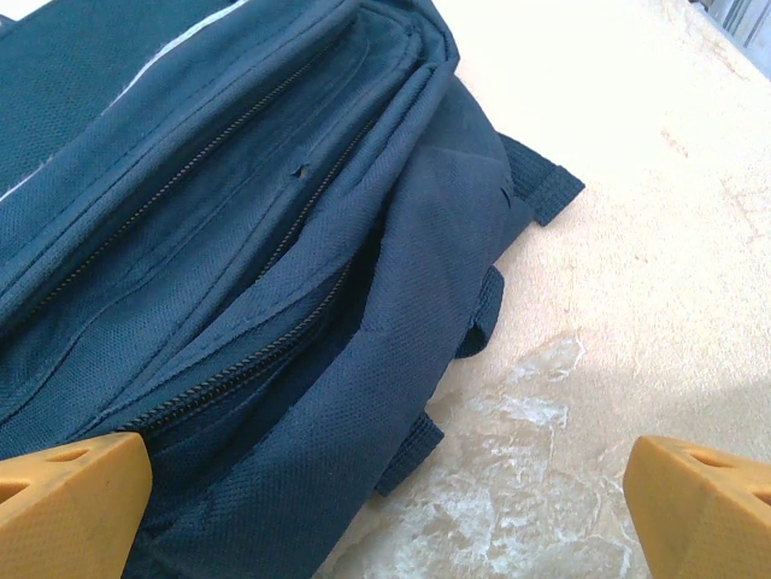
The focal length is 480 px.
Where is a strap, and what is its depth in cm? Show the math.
Position in the image: (424, 437)
Opposite edges: (378, 491), (433, 424)
Span in pixels = sqrt((433 - 378)**2 + (491 - 424)**2) = 87 px
Actual span ~ 2.5 cm
Distance = focal length * actual span / span in pixels = 480 * 2.5 / 87 = 13.8 cm
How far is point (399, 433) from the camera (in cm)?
11.7
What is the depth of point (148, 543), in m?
0.093
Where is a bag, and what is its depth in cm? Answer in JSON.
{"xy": [263, 204], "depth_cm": 13.3}
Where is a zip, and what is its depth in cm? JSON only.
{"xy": [229, 380], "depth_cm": 10.5}
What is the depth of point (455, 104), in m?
0.175
